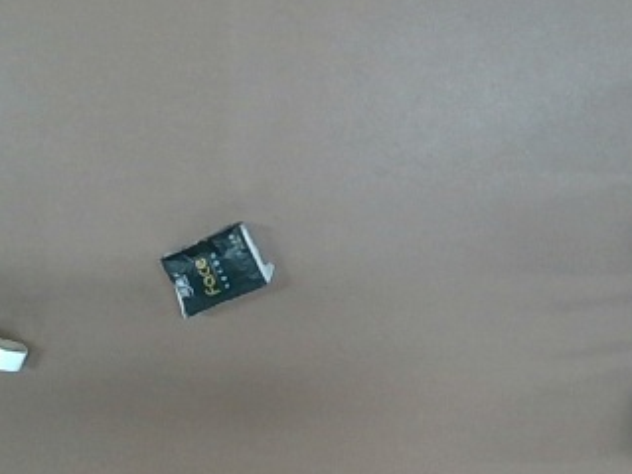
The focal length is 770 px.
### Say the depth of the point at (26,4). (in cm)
63.2 cm

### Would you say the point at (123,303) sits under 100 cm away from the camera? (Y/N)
Y

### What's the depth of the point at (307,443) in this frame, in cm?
66.4 cm

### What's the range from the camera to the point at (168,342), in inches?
26.1 in

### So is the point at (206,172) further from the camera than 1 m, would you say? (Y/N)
N

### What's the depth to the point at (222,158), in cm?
64.0 cm

